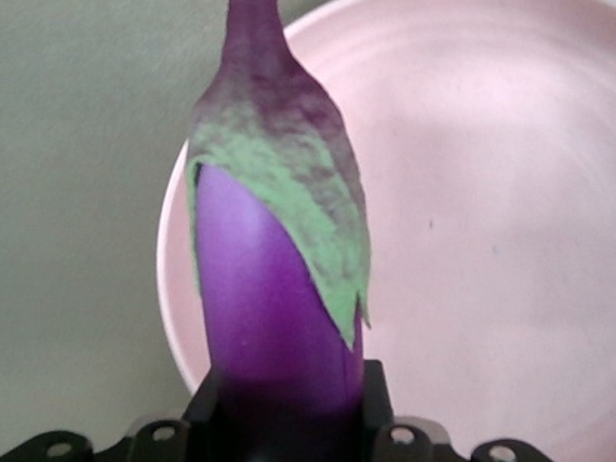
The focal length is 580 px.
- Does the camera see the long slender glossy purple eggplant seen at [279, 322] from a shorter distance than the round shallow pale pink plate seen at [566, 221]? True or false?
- true
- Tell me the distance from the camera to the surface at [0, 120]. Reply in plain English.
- Approximately 21.4 centimetres.
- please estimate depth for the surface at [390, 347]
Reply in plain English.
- Approximately 21.8 centimetres.
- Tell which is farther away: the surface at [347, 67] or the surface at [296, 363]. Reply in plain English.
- That's the surface at [347, 67].
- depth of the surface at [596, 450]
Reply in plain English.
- I'd estimate 21.0 centimetres.
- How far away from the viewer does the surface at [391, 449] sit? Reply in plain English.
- Maybe 11.5 centimetres.
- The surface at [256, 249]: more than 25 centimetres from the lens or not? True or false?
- false
